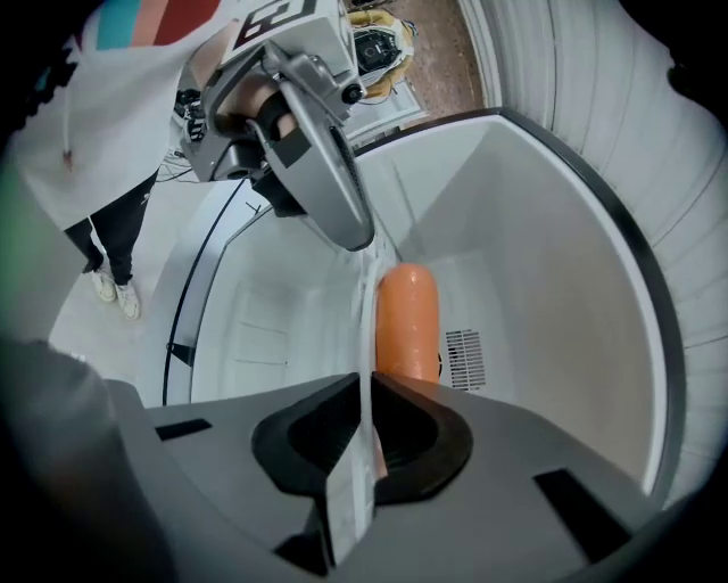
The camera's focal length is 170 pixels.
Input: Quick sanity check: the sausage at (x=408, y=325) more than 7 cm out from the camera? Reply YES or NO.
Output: YES
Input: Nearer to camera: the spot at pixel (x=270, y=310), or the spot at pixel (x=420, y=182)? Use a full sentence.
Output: Of the spot at pixel (x=270, y=310) and the spot at pixel (x=420, y=182), the lower depth value goes to the spot at pixel (x=420, y=182).
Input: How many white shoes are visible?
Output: Two
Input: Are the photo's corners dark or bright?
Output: Dark
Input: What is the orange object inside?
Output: A white bin
